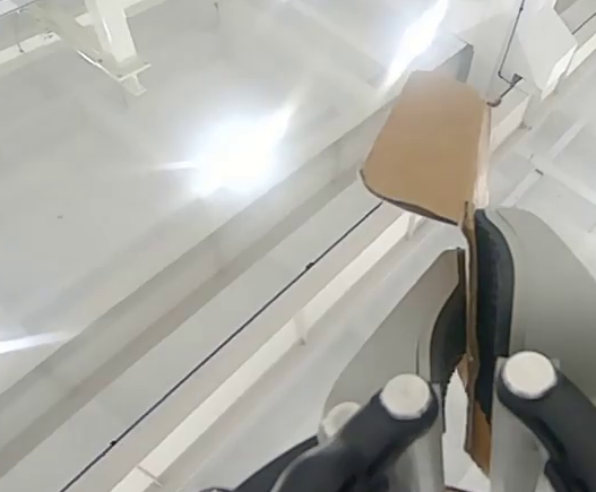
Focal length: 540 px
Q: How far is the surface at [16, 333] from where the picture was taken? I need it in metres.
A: About 4.1 m.
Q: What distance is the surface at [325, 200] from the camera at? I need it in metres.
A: About 4.6 m.
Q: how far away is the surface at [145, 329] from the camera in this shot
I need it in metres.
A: About 4.4 m.
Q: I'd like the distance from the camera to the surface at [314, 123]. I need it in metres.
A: About 4.5 m.
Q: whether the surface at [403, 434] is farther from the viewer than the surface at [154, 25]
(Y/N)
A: N.
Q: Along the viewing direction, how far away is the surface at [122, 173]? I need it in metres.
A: About 4.3 m.
